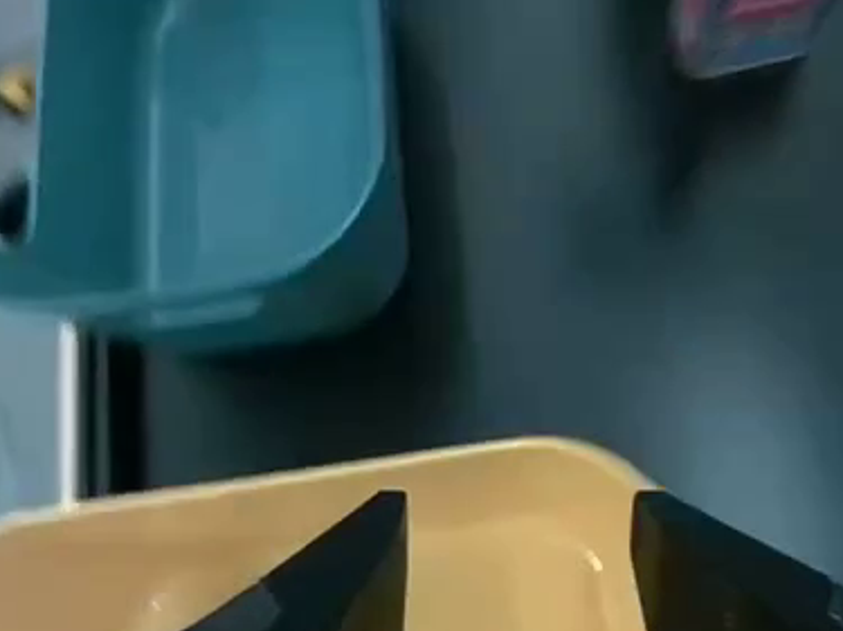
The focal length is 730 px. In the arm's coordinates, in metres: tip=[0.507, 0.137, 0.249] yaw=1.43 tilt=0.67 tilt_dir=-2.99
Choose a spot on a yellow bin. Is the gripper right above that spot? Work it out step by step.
Yellow bin: at (61, 589)
Spot straight below the gripper: (594, 577)
Offset right in the picture ≈ -0.215 m
Offset up in the picture ≈ -0.007 m
Picture right, in the arm's axes = (cos(yaw), sin(yaw)) = (cos(1.43), sin(1.43)) = (0.140, 0.990)
Picture up, in the arm's axes = (-sin(yaw), cos(yaw)) = (-0.990, 0.140)
Move = offset right × picture right + offset up × picture up = -0.215 × (0.140, 0.990) + (-0.007) × (-0.990, 0.140) = (-0.023, -0.214) m
New position = tip + move = (0.507, 0.137) + (-0.023, -0.214) = (0.484, -0.077) m
Distance to move = √((-0.023)² + (-0.214)²) = 0.215 m
Lined up (within 0.02 m)? 0.215 ≥ 0.02, so no
